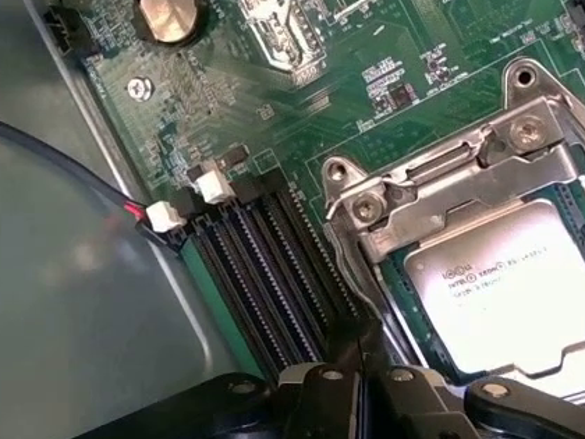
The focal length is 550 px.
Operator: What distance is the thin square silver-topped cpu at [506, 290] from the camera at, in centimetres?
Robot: About 14.3 centimetres from the camera.
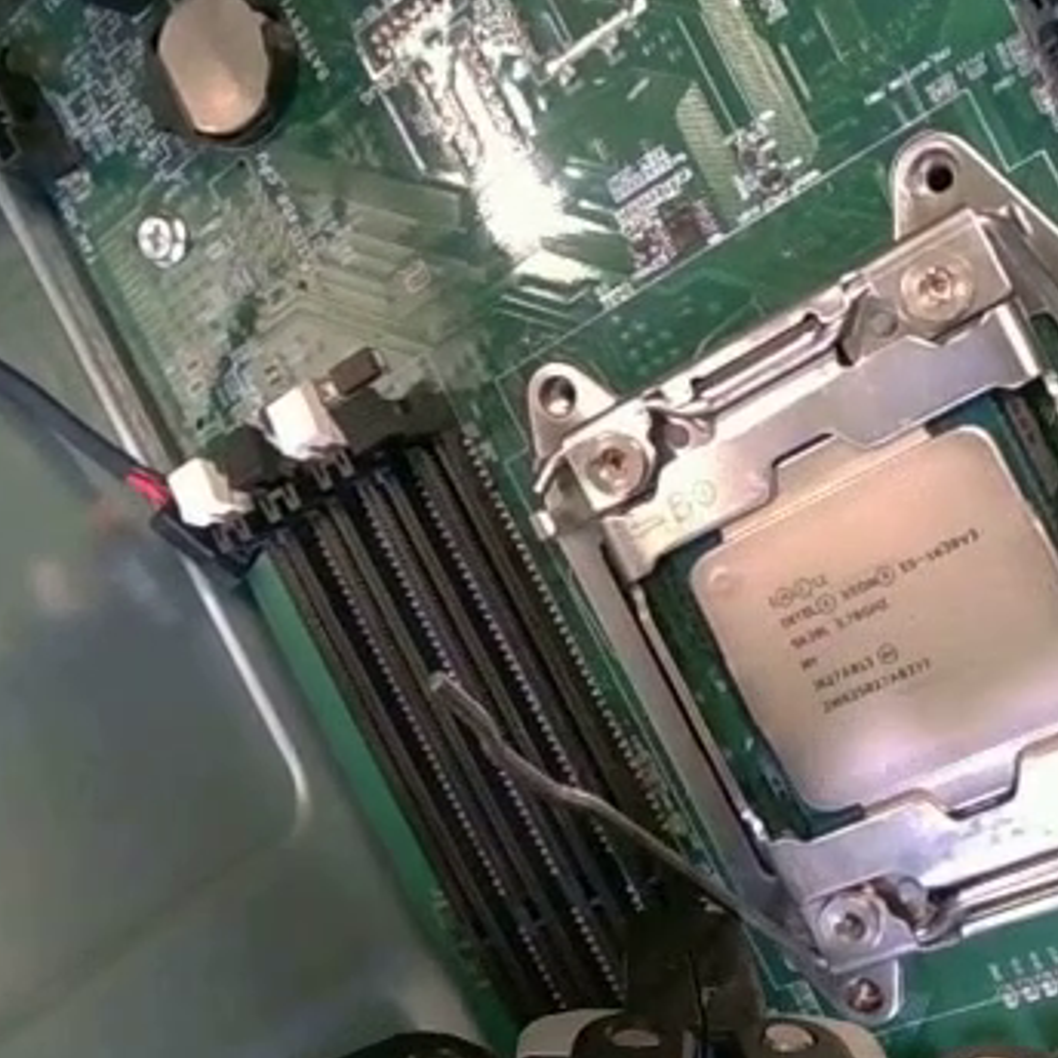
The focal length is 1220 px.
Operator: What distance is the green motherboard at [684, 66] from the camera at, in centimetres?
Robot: About 15.3 centimetres from the camera.
